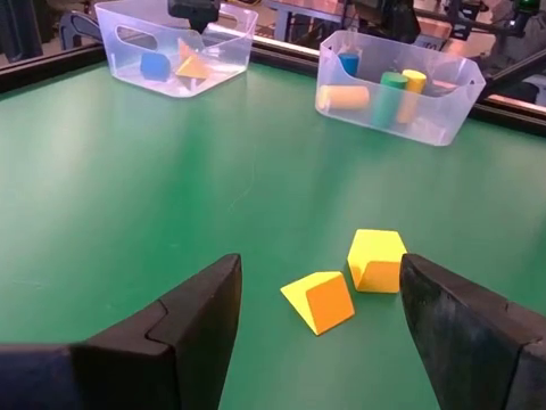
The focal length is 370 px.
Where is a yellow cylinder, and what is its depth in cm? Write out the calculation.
Position in the image: (338, 97)
Endpoints: (316, 97), (369, 97)
Size in pixels = 369 − 316 = 53 px
Actual size ≈ 6.7 cm
Distance from the camera = focal length × actual size / size in pixels = 370 × 6.7 / 53 = 46.8 cm
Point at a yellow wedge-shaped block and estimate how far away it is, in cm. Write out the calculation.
Position in the image: (317, 295)
Endpoints: (308, 276), (333, 325)
Size in pixels = √((333 − 308)² + (325 − 276)²) = 55 px
Actual size ≈ 3.3 cm
Distance from the camera = focal length × actual size / size in pixels = 370 × 3.3 / 55 = 22.2 cm
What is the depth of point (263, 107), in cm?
47.5
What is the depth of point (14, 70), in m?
0.424
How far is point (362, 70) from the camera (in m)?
0.548
